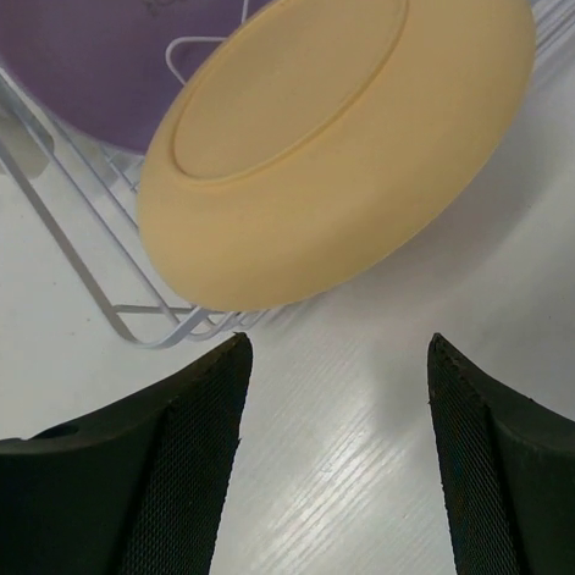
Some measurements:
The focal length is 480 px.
Between the rack at (99, 175) and the image centre, which has the larger pixel x-coordinate, the object or the centre?
the centre

Would you be wrong to say the purple plate at (82, 49) is in neither the centre nor the right of the picture?
no

